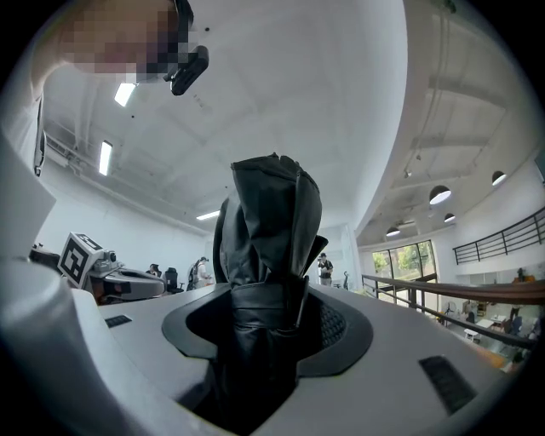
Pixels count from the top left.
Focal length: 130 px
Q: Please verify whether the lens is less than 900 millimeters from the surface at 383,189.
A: No
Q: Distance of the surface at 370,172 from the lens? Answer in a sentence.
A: From where the picture was taken, the surface at 370,172 is about 58 inches away.
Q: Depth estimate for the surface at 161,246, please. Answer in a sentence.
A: The distance from the camera to the surface at 161,246 is 141 inches.
